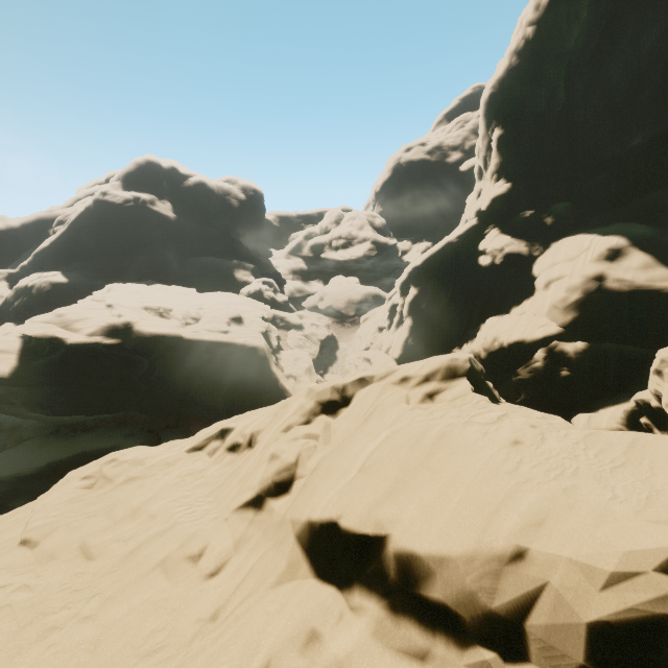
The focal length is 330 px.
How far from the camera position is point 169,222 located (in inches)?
2662

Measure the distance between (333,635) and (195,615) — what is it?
3.57 m

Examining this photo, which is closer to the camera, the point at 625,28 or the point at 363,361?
the point at 625,28

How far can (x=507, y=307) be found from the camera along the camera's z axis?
32.1m

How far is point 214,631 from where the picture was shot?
745 cm

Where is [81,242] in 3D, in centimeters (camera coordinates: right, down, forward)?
(-4677, -1694, 6197)

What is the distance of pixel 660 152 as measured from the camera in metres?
29.6

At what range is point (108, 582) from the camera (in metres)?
8.73

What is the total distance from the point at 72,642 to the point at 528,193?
42943 mm

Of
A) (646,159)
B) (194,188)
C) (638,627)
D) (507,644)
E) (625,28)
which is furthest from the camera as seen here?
(194,188)

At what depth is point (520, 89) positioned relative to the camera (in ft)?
108

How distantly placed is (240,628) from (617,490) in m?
7.92

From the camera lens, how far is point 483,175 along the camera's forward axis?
1649 inches

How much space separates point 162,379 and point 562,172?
46738mm

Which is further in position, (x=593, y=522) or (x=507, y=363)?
(x=507, y=363)

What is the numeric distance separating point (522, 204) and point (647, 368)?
64.4ft

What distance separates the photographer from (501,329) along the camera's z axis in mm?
28844

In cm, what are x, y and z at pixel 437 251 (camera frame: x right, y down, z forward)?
(1145, -915, 3681)

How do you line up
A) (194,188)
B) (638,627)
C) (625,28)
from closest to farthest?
(638,627) → (625,28) → (194,188)

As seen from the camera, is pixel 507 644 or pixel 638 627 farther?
pixel 507 644

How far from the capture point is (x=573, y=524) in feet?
17.7

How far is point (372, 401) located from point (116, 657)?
8650 mm

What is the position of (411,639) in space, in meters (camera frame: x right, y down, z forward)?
(1.37, 5.39, 5.90)
